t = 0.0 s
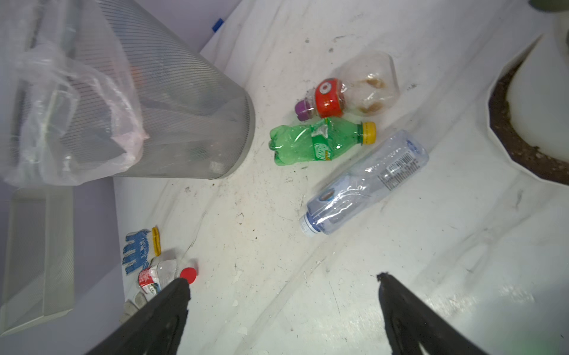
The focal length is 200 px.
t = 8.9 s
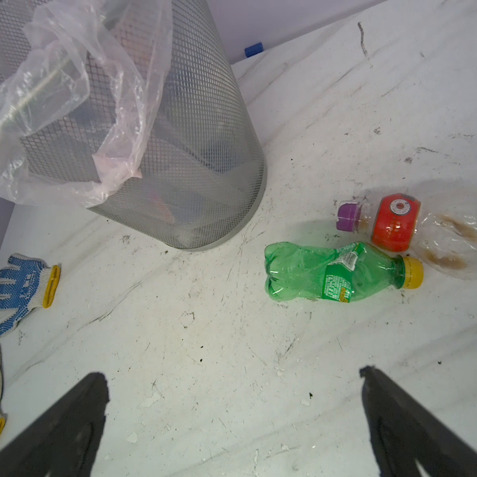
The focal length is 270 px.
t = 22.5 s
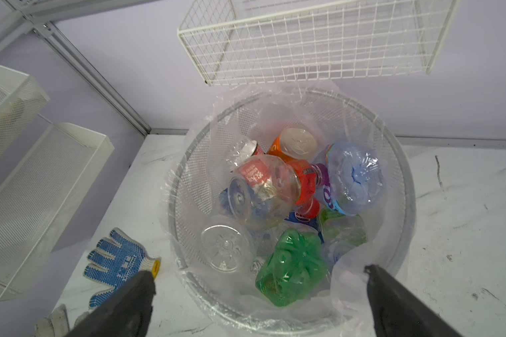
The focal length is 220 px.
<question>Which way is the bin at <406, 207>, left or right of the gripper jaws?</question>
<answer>right</answer>
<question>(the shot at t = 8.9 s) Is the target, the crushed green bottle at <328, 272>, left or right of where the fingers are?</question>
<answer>right</answer>
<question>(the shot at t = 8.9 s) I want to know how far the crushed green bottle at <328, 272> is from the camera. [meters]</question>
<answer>0.273 metres</answer>
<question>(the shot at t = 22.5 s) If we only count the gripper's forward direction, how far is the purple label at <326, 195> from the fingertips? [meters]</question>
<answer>0.177 metres</answer>
